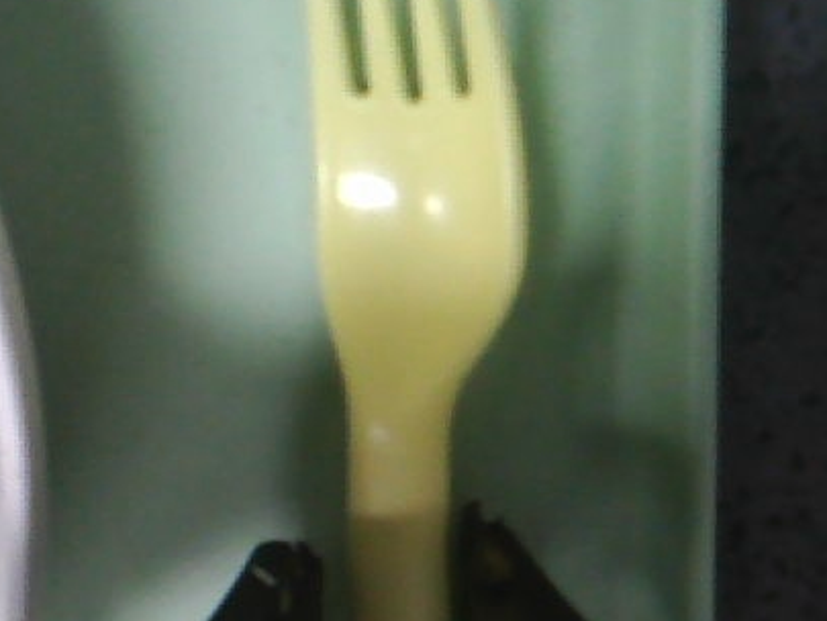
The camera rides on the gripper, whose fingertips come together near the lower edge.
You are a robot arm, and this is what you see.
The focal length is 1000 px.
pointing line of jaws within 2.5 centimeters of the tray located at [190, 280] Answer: Nope.
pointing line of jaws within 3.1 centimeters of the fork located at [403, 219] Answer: Nope.
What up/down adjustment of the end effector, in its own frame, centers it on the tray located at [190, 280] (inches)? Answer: 1.3 inches up.
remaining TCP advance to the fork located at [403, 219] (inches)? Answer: 0.4 inches.
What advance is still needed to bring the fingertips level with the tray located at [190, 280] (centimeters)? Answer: 2.1 centimeters.
